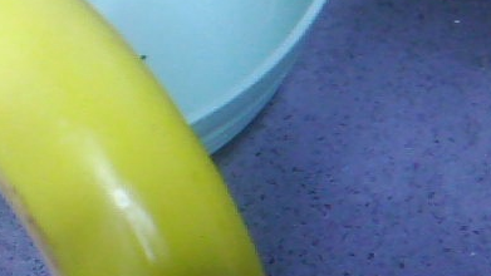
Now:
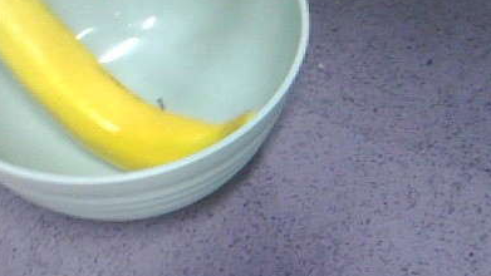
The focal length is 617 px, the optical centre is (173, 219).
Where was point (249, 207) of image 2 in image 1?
[262, 157]
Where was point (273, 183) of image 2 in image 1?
[292, 123]
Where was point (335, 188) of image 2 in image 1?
[373, 126]
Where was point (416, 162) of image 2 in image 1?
[476, 84]
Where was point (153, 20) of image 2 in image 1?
out of view
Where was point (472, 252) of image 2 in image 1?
out of view
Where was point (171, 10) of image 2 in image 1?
out of view
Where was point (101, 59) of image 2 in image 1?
out of view
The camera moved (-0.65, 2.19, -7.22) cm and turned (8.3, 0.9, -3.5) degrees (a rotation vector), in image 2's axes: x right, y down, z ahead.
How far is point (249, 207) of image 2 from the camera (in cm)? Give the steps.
In image 1: (262, 157)
Lens distortion: small
Corrected for the turn = (262, 157) rotated by (-8.3, -0.9, 3.5) degrees = (253, 252)
Parallax in y = 252 − 207 = 45 px
Pixels from centre = 252 − 219 = 33 px
Depth = (focal length × move down − pixels from centre × move ahead) ÷ parallax = (617 × 2.19 − 33 × (-7.22)) ÷ 45 = (1351.23 − (-238.26)) ÷ 45 = 1589.49 ÷ 45 = 35.3 cm
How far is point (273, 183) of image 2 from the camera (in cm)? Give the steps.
In image 1: (292, 123)
Lens distortion: small
Corrected for the turn = (292, 123) rotated by (-8.3, -0.9, 3.5) degrees = (284, 220)
Parallax in y = 220 − 183 = 37 px
Pixels from centre = 220 − 219 = 1 px
Depth = (focal length × move down − pixels from centre × move ahead) ÷ parallax = (617 × 2.19 − 1 × (-7.22)) ÷ 37 = (1351.23 − (-7.22)) ÷ 37 = 1358.45 ÷ 37 = 36.7 cm
